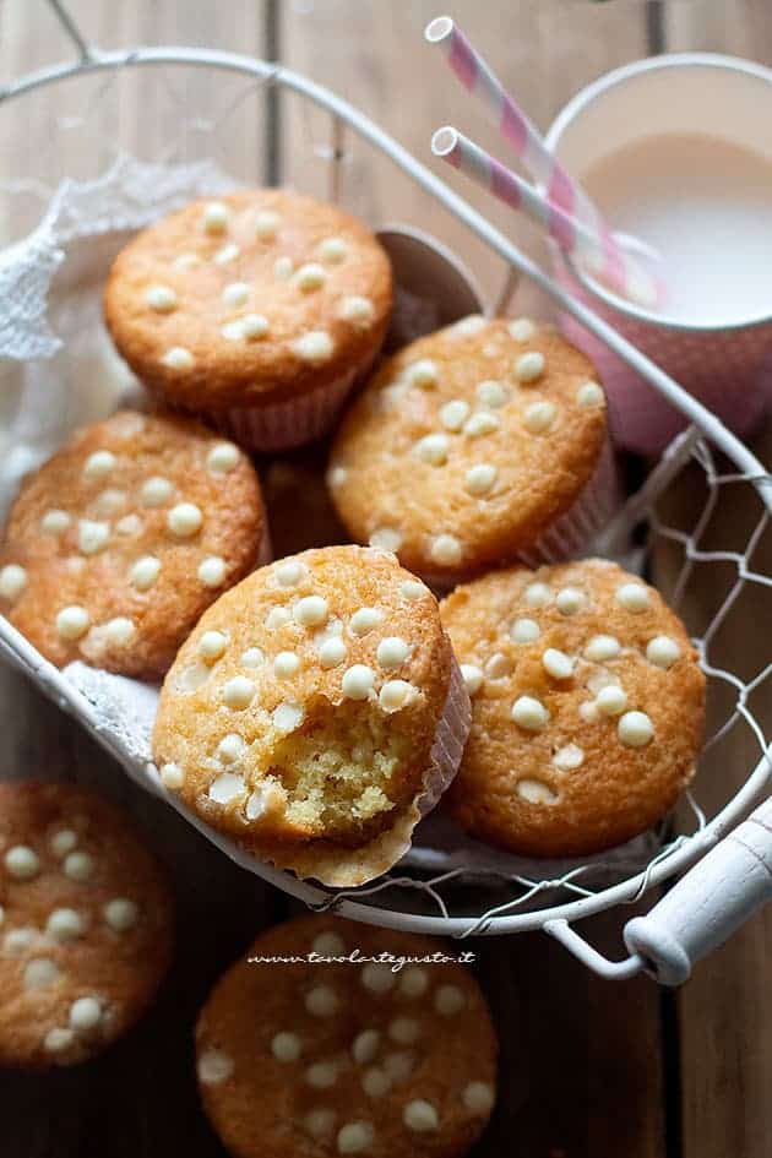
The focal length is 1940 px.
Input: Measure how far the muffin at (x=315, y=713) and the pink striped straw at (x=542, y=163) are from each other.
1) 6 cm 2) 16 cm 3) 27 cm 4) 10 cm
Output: 2
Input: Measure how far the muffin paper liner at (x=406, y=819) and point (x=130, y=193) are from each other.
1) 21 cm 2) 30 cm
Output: 1
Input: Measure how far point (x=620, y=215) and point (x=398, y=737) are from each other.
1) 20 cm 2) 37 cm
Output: 1
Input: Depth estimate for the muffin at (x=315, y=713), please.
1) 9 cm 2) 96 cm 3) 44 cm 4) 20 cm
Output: 3
